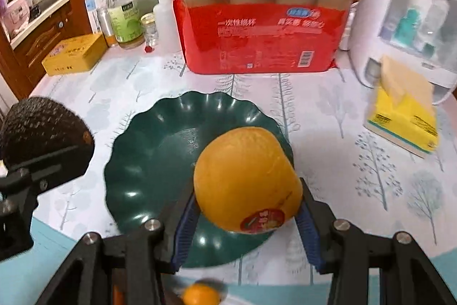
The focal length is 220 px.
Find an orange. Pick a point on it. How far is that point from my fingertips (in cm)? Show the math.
Where the fingertips would meet: pixel (248, 185), depth ~ 12.9 cm
Orange: pixel (245, 176), depth ~ 8.5 cm
Ahead = object depth - fingertip depth = 8.5 - 12.9 = -4.4 cm
Right of the fingertips ~ -0.1 cm
Down from the fingertips ~ -1.6 cm
Distance = sqrt(ahead**2 + right**2 + down**2) = sqrt((-4.4)**2 + (-0.1)**2 + (-1.6)**2) = 4.7 cm
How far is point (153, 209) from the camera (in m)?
0.234
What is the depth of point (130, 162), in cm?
26.5
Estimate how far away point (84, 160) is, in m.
0.105
